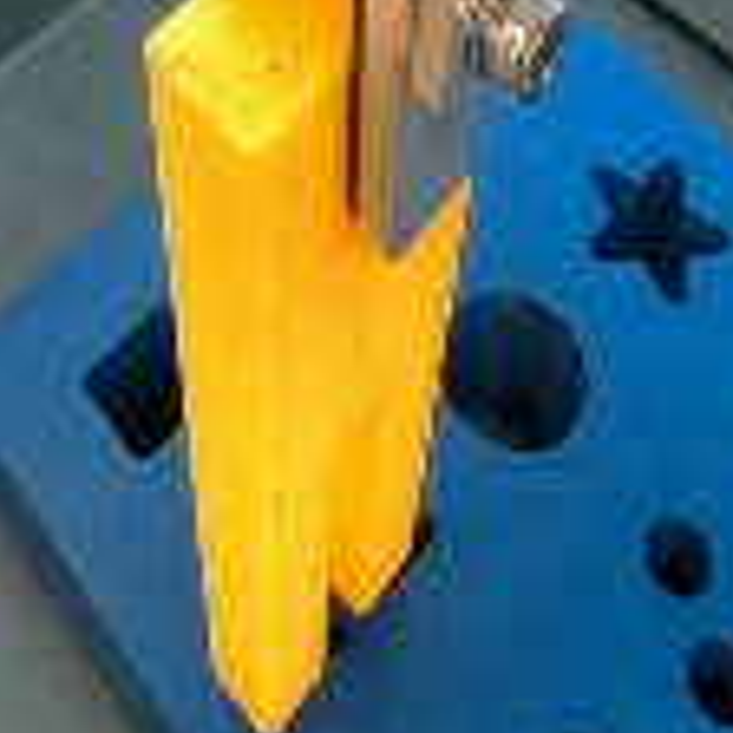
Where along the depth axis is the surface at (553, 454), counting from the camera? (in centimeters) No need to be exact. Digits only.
29
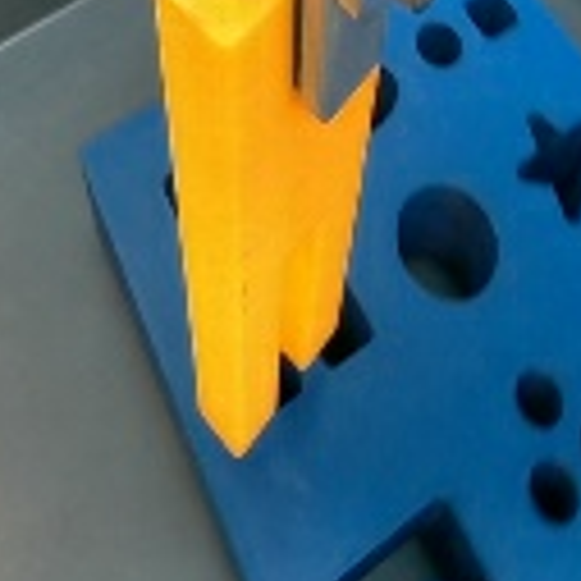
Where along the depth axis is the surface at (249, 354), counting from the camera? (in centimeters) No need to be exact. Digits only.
20
